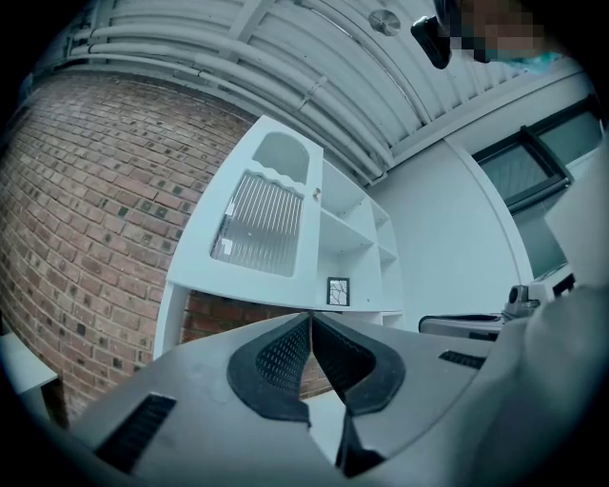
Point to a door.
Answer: (266, 224)
